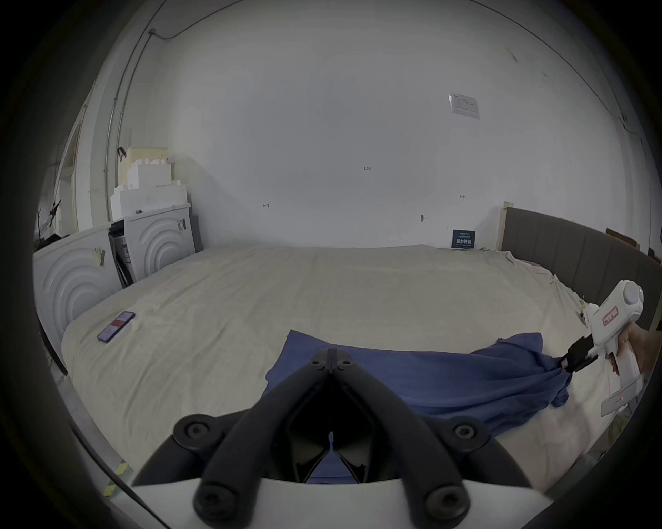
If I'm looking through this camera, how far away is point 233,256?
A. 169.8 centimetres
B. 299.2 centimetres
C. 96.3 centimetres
C.
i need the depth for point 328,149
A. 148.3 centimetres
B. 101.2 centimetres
B.
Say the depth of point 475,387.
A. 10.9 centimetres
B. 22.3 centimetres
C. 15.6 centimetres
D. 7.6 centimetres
B.
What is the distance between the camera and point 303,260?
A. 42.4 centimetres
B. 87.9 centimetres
B.
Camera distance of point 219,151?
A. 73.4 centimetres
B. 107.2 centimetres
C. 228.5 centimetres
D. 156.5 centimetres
B.
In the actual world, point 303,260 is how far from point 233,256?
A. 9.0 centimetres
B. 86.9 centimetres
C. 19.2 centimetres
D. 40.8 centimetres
D.
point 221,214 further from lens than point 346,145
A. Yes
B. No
A.
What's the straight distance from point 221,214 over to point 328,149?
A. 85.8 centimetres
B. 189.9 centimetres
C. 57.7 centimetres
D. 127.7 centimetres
A.
